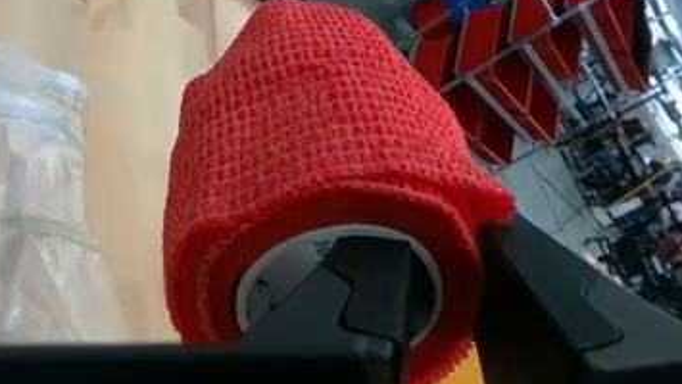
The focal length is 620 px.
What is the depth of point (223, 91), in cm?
10.4
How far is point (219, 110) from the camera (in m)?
0.10
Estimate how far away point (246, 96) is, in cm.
10.0
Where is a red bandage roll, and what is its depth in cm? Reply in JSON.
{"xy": [321, 144], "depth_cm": 8.6}
